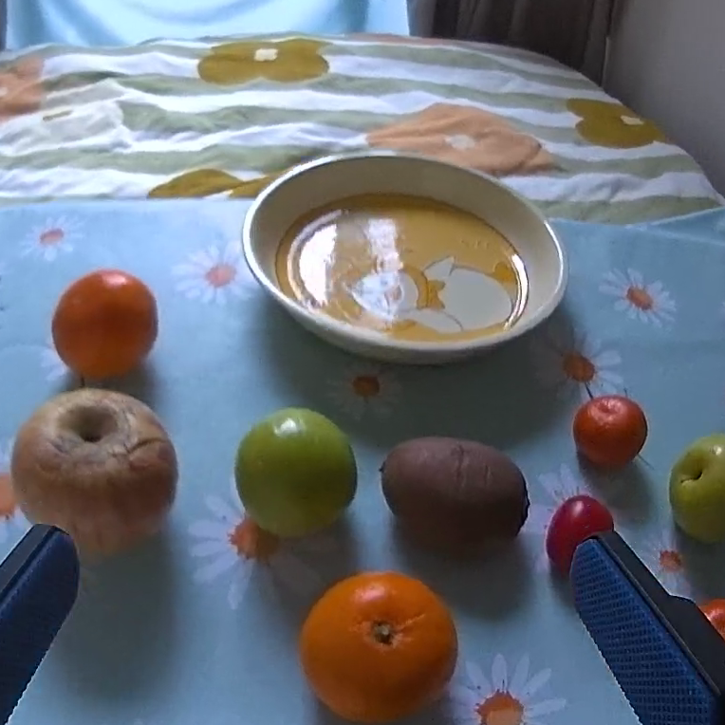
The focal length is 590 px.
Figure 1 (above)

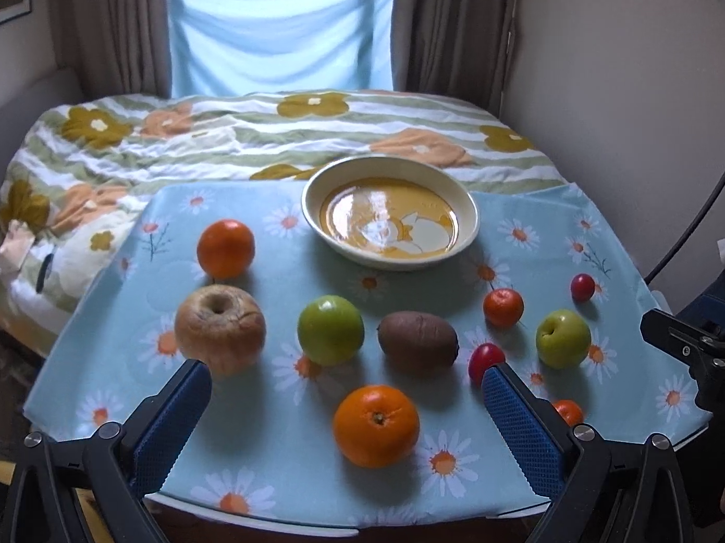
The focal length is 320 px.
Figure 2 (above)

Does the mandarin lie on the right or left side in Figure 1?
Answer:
Right.
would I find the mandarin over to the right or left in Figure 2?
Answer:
Right.
